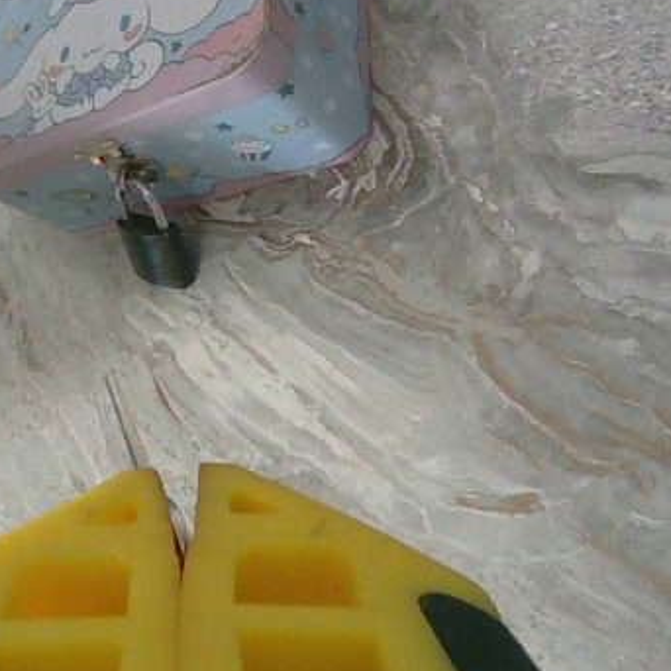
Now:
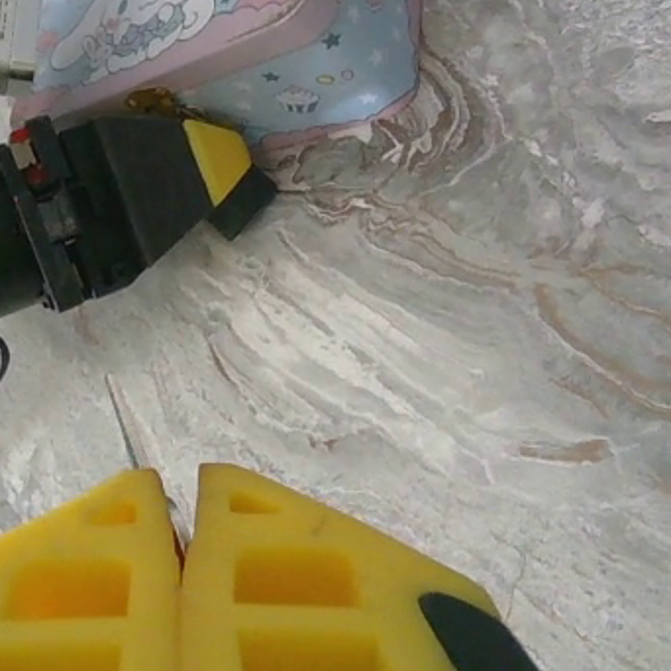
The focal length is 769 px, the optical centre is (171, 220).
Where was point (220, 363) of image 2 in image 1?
[164, 397]
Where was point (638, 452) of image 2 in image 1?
[569, 506]
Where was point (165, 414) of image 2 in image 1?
[109, 447]
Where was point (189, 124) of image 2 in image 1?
moved
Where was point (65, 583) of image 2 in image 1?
on the gripper
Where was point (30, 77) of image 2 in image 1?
moved
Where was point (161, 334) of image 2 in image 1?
[106, 363]
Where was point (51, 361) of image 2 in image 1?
out of view
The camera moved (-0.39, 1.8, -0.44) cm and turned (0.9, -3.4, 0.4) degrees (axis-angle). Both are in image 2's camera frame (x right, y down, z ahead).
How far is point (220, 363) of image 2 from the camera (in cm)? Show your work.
Match in image 1: (164, 397)
Lens distortion: small
With the camera's turn undone = (164, 397) rotated by (-0.9, 3.4, -0.4) degrees = (211, 410)
Parallax in y = 410 − 363 = 47 px
Pixels from centre = 410 − 220 = 190 px
Depth = (focal length × move down − pixels from centre × move ahead) ÷ parallax = (769 × 1.8 − 190 × (-0.44)) ÷ 47 = (1384.2 − (-83.6)) ÷ 47 = 1467.8 ÷ 47 = 31.2 cm
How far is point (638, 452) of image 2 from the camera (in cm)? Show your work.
Match in image 1: (569, 506)
Lens distortion: small
With the camera's turn undone = (569, 506) rotated by (-0.9, 3.4, -0.4) degrees = (634, 527)
Parallax in y = 527 − 452 = 75 px
Pixels from centre = 527 − 220 = 307 px
Depth = (focal length × move down − pixels from centre × move ahead) ÷ parallax = (769 × 1.8 − 307 × (-0.44)) ÷ 75 = (1384.2 − (-135.08)) ÷ 75 = 1519.28 ÷ 75 = 20.3 cm
